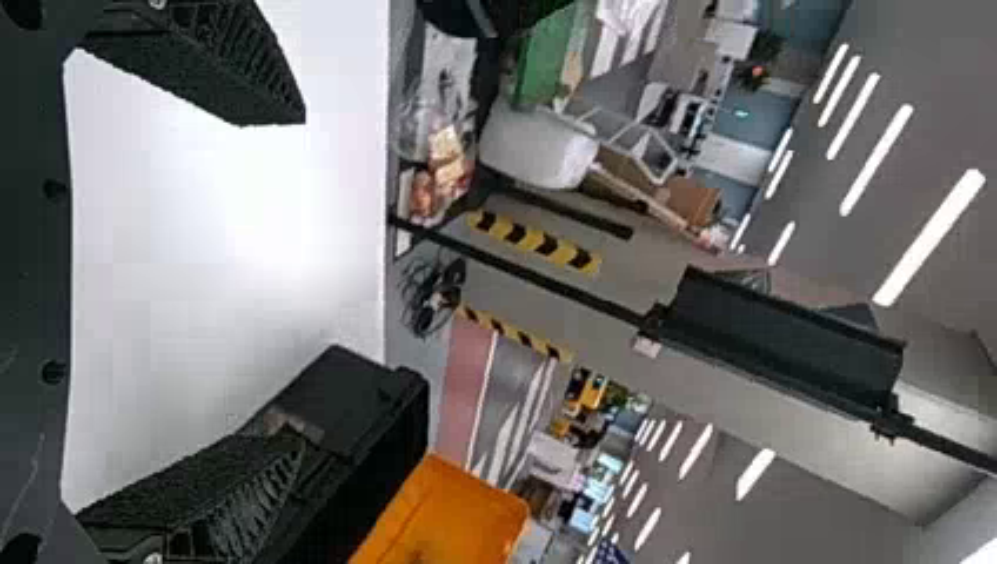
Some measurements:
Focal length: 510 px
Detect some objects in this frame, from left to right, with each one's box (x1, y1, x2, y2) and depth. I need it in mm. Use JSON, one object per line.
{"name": "orange plastic bin", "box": [350, 456, 529, 564], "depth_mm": 723}
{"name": "clear plastic bag", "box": [390, 80, 463, 162], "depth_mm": 1988}
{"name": "black cable bundle", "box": [400, 254, 466, 338], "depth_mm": 2733}

